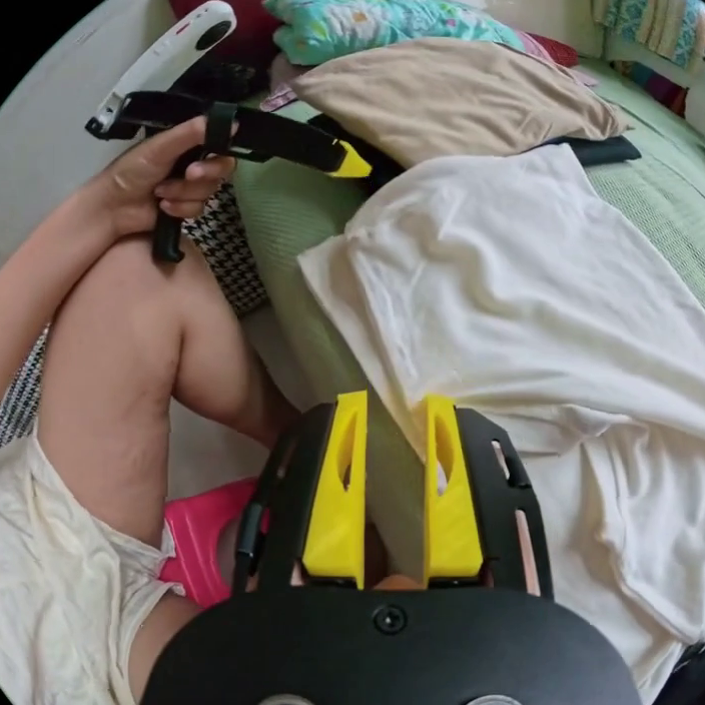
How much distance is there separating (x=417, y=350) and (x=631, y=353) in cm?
18.6

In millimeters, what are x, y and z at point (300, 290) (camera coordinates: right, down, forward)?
(-60, -71, 323)

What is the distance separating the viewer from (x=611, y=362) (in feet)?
0.532

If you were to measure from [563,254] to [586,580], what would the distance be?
11.56 inches

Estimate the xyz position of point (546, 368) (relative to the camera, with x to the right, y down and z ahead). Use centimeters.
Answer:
(14.5, 0.7, 17.9)

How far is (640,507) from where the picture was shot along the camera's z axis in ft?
0.367

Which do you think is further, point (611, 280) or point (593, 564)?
point (611, 280)

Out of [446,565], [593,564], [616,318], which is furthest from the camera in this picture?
[616,318]

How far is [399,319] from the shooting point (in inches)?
9.61

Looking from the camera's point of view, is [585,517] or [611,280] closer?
[585,517]

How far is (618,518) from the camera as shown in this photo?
114 millimetres

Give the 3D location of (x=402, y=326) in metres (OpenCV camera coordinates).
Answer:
(0.042, -0.023, 0.240)

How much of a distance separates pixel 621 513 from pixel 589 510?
0.027 m

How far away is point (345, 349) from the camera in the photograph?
0.263 metres

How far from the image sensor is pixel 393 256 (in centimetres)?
26.8

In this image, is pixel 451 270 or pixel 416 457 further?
pixel 451 270

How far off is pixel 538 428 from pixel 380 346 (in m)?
0.142

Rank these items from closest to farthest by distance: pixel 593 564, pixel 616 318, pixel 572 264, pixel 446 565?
pixel 446 565 < pixel 593 564 < pixel 616 318 < pixel 572 264

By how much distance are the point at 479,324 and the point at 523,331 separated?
3.6 cm

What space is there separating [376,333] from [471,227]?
138mm

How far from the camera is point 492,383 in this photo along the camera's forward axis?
19.1cm

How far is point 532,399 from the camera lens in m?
0.175

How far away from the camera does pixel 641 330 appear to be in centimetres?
17.1
